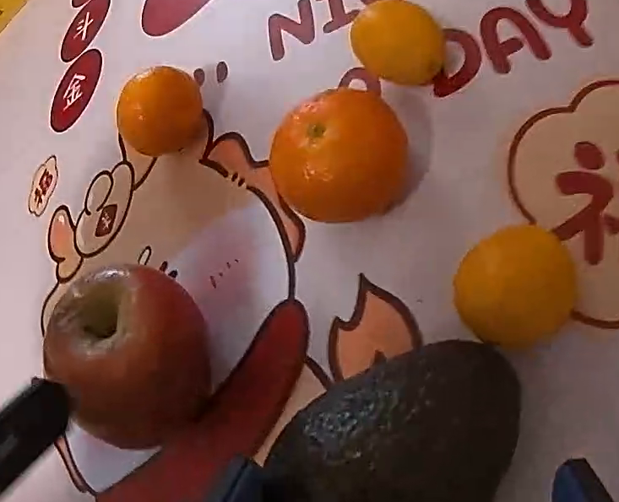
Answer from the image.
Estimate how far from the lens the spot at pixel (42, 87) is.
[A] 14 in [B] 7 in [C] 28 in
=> A
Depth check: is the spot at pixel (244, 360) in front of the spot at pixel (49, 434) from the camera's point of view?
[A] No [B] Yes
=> A
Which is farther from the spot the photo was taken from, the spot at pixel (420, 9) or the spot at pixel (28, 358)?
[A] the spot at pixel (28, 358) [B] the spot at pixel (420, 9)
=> A
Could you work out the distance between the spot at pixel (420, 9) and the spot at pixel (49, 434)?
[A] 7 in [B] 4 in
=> A
